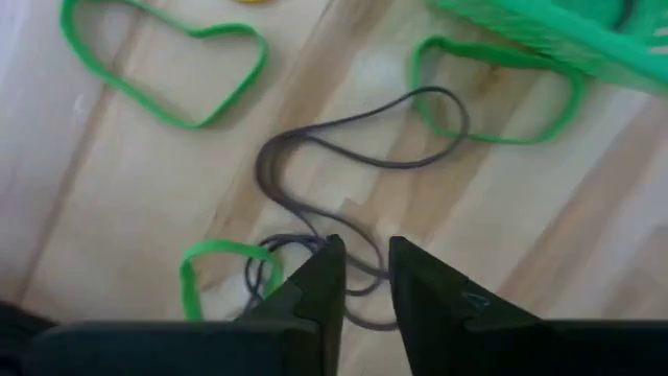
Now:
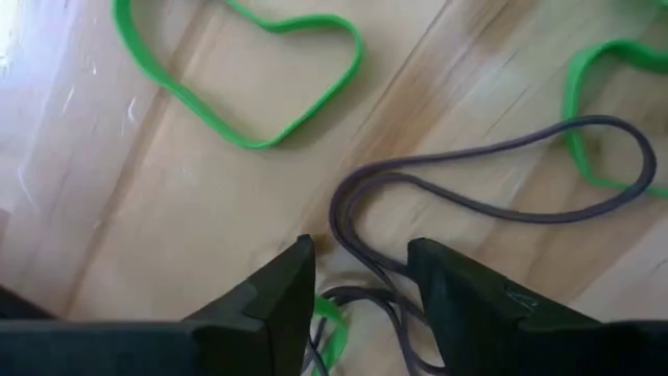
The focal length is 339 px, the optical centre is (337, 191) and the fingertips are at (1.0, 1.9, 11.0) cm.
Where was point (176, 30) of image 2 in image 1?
[116, 38]
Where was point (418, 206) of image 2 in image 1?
[324, 162]
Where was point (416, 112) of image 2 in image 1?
[312, 92]
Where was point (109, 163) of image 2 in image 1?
[59, 153]
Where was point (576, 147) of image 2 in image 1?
[425, 109]
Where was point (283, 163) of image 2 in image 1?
[213, 138]
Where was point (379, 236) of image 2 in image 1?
[298, 189]
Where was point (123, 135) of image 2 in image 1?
[73, 126]
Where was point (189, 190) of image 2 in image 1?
[136, 167]
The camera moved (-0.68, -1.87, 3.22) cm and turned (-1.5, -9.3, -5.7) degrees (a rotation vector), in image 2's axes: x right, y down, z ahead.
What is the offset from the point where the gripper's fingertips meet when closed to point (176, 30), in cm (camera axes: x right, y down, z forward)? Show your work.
In image 1: (116, 38)
Lens distortion: small
Corrected for the turn = (116, 38) rotated by (1.5, 9.3, 5.7) degrees = (200, 23)
Parallax in x = 200 - 176 = 24 px
Pixels from centre = 200 - 337 = -137 px
Depth = (focal length * move right - pixels from centre * move ahead) / parallax = (339 * (-0.68) - (-137) * 3.22) / 24 = (-230.52 - (-441.14)) / 24 = 210.62 / 24 = 8.8 cm
Right of the camera = (x - centre x) * depth / focal length = (176 - 337) * 8.8 / 339 = -4.2 cm
Down from the camera = (y - centre y) * depth / focal length = (30 - 191) * 8.8 / 339 = -4.2 cm
From the fingertips = (right, down, depth) - fingertips = (-4.2, -4.2, 8.8) - (1.0, 1.9, 11.0) = (-5.2, -6.1, -2.2) cm
Would closing now pinch that exact spot? no
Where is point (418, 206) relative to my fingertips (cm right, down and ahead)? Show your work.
In image 1: (324, 162)
Lens distortion: small
Corrected for the turn = (324, 162) rotated by (1.5, 9.3, 5.7) degrees = (383, 154)
Parallax in y = 154 - 206 = -52 px
Pixels from centre = 154 - 191 = -37 px
Depth = (focal length * move down - pixels from centre * move ahead) / parallax = (339 * (-1.87) - (-37) * 3.22) / (-52) = (-633.93 - (-119.14)) / (-52) = -514.79 / (-52) = 9.9 cm
Right of the camera = (x - centre x) * depth / focal length = (418 - 337) * 9.9 / 339 = 2.4 cm
Down from the camera = (y - centre y) * depth / focal length = (206 - 191) * 9.9 / 339 = 0.4 cm
From the fingertips = (right, down, depth) - fingertips = (2.4, 0.4, 9.9) - (1.0, 1.9, 11.0) = (1.4, -1.5, -1.1) cm
Would closing now pinch that exact spot? maybe
